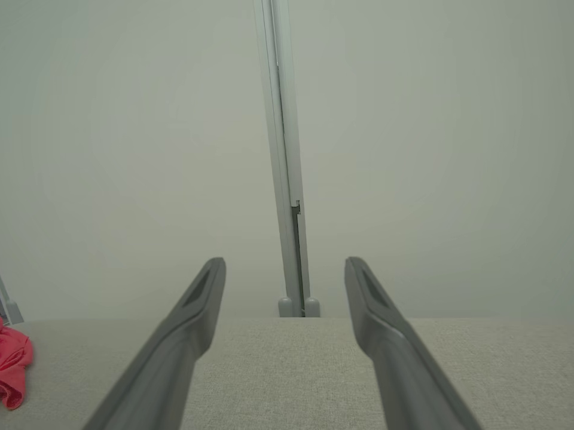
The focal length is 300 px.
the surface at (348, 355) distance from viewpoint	342 mm
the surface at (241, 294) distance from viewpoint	787 mm
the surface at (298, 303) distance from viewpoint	775 mm
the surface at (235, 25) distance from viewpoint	642 mm
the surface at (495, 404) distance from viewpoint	256 mm
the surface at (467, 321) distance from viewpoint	407 mm
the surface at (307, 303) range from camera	756 mm
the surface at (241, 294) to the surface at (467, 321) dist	541 mm
